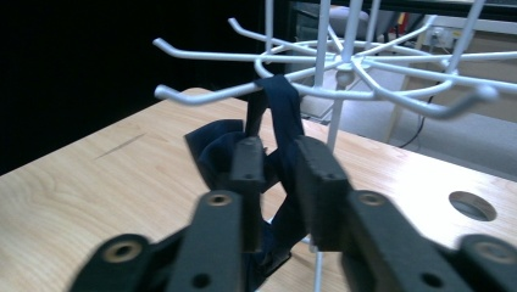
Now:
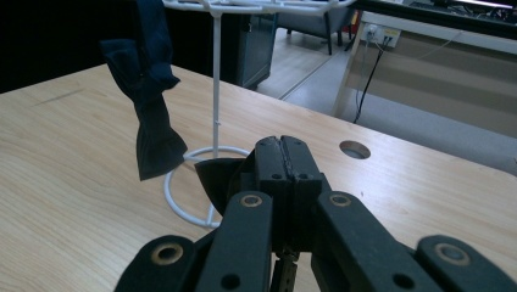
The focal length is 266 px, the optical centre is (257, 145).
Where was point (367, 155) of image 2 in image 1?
[490, 213]
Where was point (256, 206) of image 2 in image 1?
on the gripper
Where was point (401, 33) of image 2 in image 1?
[475, 34]
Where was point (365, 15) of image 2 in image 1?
[428, 18]
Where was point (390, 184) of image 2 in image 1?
out of view
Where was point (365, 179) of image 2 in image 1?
hidden
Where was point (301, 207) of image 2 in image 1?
on the gripper
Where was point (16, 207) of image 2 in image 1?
out of view
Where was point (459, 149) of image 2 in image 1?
out of view
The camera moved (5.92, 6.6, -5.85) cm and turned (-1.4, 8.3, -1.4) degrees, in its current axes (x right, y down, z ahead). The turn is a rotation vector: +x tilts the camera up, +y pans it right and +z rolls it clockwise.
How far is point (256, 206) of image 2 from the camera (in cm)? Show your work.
Same point in image 1: it moves with the camera, so can't triangulate
Depth by eye ≈ 6.8 cm
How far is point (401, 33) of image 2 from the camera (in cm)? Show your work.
Same point in image 1: (475, 34)
Lens distortion: small
With the camera's turn undone = (475, 34) rotated by (1.4, -8.3, 1.4) degrees = (421, 42)
Parallax in x = 421 − 401 = 20 px
Pixels from centre = 421 − 257 = 164 px
Depth = (focal length × move right − pixels from centre × move ahead) / parallax = (266 × 5.92 − 164 × (-5.85)) / 20 = (1574.72 − (-959.4)) / 20 = 2534.12 / 20 = 126.7 cm
